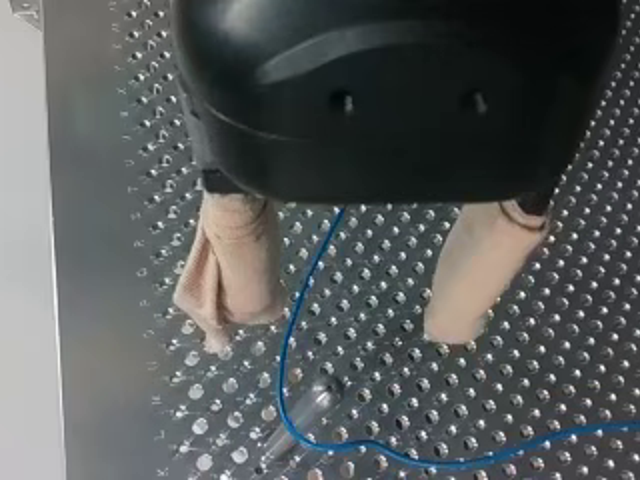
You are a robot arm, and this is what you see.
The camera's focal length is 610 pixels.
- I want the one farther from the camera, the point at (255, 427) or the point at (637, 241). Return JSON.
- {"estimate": "point at (637, 241)"}
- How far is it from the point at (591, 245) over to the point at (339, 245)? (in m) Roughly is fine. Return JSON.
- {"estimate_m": 0.20}
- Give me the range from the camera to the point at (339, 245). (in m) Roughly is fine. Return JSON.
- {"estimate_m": 0.41}
